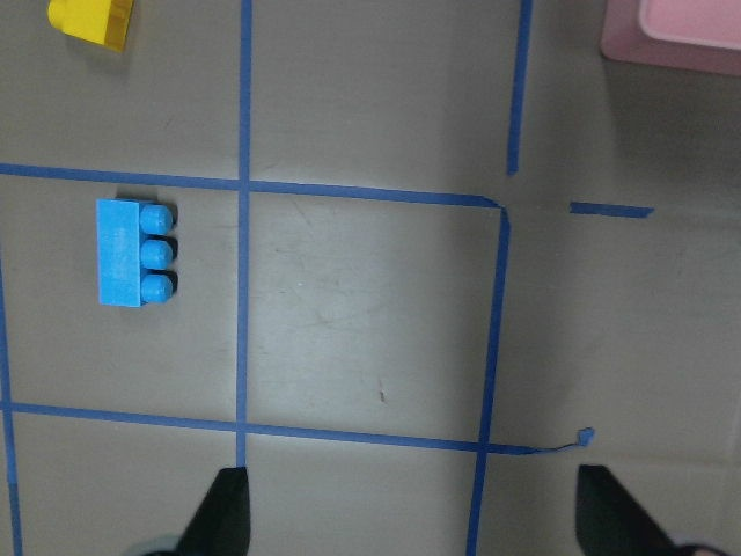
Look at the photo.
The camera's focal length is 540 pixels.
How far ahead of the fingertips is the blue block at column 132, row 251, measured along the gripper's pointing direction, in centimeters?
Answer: 32.1 centimeters.
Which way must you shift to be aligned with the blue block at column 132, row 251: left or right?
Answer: left
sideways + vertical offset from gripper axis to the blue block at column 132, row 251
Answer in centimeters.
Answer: Left 22.8 centimeters and up 4.6 centimeters.
